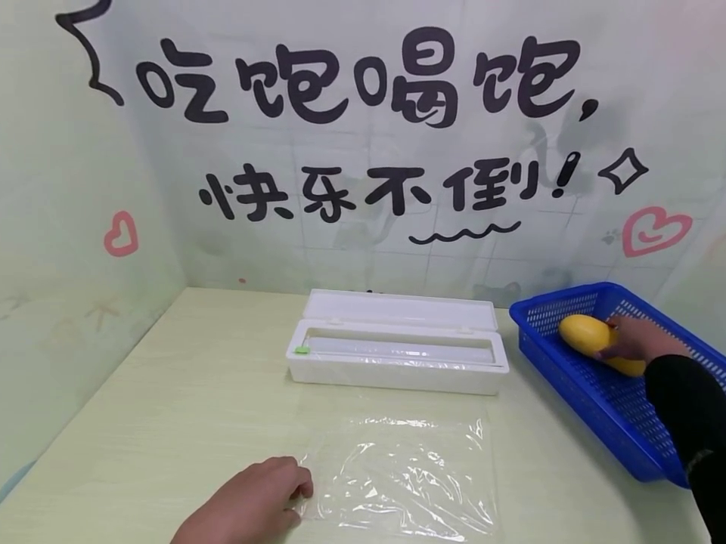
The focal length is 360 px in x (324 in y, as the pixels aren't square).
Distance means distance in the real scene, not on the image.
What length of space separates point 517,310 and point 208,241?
0.59 m

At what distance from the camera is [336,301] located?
26.14 inches

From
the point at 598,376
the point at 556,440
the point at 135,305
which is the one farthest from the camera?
the point at 135,305

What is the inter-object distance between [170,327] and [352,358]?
38.9cm

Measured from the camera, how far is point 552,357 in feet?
1.76

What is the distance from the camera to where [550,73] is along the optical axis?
461mm

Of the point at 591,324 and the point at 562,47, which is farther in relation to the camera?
the point at 591,324

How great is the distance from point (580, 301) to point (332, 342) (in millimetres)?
480

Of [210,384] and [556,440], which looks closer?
[556,440]

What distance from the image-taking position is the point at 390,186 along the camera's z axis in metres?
0.60

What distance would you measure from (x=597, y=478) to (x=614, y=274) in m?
0.40

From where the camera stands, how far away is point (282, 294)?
2.663ft

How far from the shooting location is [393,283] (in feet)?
2.44

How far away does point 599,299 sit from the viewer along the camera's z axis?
66.6 cm

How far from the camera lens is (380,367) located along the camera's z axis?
0.56 metres

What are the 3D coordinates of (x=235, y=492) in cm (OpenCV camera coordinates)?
(-12.7, 24.5, 38.1)

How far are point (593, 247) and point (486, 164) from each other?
285 millimetres

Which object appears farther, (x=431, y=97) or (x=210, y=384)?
(x=210, y=384)

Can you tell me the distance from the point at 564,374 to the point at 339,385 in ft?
1.11

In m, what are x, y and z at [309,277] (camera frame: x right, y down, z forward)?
(-0.109, 0.014, 0.760)

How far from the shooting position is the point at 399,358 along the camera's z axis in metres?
0.56

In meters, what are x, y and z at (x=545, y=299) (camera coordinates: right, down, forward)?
(0.336, 0.057, 0.637)

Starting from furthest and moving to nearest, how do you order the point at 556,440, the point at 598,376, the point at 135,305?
the point at 135,305 > the point at 598,376 > the point at 556,440
